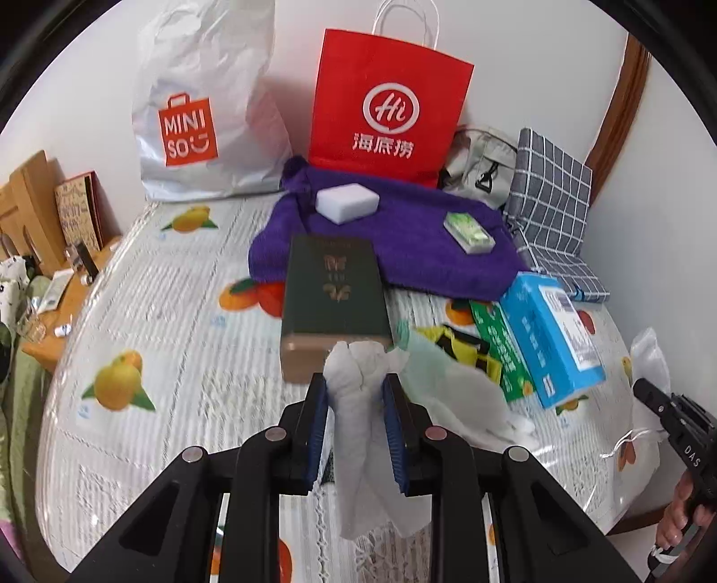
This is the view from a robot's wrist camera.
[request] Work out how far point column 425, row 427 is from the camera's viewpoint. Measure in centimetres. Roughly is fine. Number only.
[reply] 8
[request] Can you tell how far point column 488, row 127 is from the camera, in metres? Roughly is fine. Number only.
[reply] 0.36
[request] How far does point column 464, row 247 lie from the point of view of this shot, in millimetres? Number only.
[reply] 381
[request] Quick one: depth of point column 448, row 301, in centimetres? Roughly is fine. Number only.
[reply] 31
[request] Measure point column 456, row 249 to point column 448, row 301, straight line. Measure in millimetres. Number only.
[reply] 111
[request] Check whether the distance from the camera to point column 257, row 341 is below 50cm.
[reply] Yes
